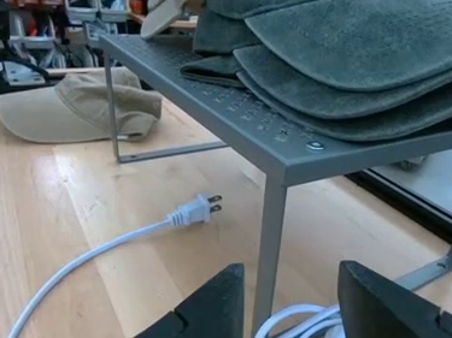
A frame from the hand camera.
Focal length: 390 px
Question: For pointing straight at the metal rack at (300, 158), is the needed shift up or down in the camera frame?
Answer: up

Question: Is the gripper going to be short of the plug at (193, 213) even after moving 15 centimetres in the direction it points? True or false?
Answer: true

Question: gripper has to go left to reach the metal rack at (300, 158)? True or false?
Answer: false

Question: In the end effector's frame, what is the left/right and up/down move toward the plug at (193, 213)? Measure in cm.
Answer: 6.5 centimetres left, 7.0 centimetres down

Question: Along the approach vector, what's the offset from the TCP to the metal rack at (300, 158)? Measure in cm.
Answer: around 8.2 centimetres

